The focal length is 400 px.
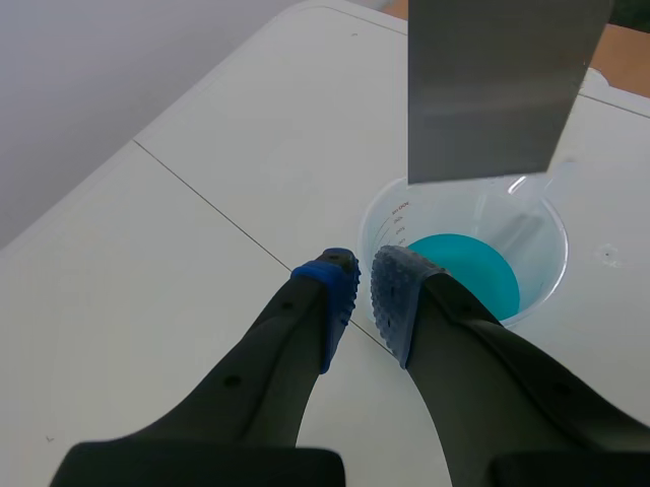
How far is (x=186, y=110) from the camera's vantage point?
1.371ft

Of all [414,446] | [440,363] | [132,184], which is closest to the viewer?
[440,363]

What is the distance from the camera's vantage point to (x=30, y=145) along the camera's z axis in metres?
0.472

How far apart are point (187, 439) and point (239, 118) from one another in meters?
0.364

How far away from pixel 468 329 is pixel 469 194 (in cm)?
14.2

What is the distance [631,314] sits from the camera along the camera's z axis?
22.8cm

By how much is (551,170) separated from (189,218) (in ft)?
0.943

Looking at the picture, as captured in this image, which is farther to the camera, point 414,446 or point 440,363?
point 414,446

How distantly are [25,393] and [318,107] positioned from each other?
1.100 feet

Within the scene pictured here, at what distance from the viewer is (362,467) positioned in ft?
0.734

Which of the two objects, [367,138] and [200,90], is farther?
[200,90]

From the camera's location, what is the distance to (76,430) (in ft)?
0.905

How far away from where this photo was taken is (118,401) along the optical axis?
27.9 cm

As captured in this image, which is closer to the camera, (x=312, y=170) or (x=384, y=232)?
(x=384, y=232)

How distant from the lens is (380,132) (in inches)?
13.34

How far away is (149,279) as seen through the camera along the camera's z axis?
32.3 cm

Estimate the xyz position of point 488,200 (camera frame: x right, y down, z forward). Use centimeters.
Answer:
(9.1, -2.9, 22.7)

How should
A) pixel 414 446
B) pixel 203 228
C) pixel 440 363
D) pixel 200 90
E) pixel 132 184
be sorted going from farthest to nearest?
1. pixel 200 90
2. pixel 132 184
3. pixel 203 228
4. pixel 414 446
5. pixel 440 363

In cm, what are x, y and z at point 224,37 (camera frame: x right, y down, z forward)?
(-13.9, -28.8, 53.1)

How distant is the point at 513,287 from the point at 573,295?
0.047 meters

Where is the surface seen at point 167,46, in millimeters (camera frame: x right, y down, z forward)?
(-206, -262, 505)

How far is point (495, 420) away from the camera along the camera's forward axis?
0.091 metres

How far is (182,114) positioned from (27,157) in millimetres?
220
